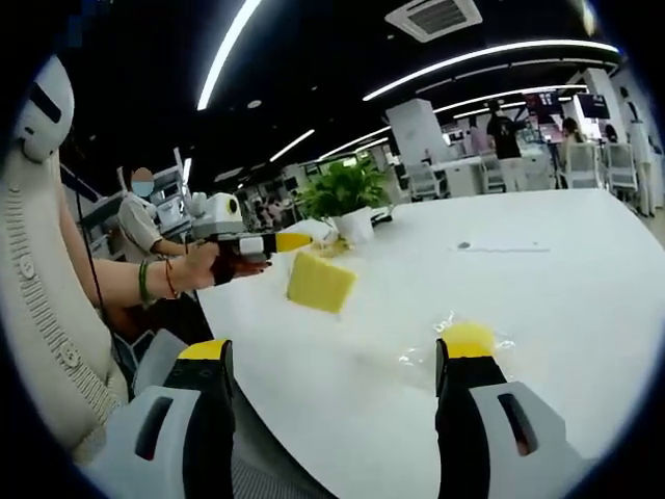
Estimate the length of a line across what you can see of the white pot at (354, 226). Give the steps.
Real span ~ 12.5 cm
Edge pixels: (340, 233), (370, 223)
Span in the image = sqrt((370 - 340)**2 + (233 - 223)**2) = 32 px
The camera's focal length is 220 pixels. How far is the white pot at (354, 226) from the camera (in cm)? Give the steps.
Distance = focal length * real span / span in the image = 220 * 12.5 / 32 = 85.9 cm
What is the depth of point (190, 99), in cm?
202.7
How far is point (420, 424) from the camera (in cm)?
17.2
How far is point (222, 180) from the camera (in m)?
5.110
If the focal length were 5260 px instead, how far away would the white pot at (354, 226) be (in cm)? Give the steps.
Distance = focal length * real span / span in the image = 5260 * 12.5 / 32 = 2054.7 cm
